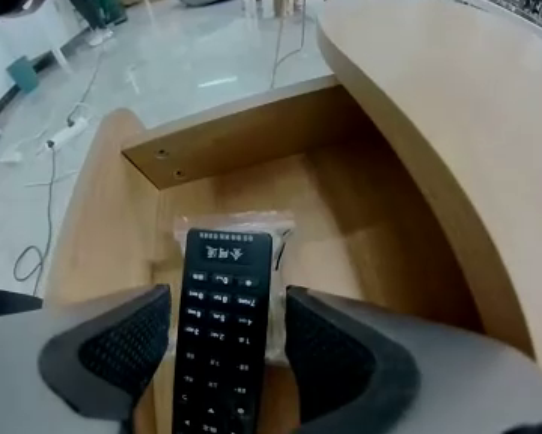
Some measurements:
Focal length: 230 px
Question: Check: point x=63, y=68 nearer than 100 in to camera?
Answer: yes

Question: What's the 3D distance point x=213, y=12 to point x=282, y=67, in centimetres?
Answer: about 139.2 cm

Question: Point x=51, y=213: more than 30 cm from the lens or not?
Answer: yes

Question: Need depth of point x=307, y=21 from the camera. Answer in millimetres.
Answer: about 1270 mm

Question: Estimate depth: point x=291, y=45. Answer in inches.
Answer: about 41.2 in

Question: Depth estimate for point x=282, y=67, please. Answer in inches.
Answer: about 36.6 in

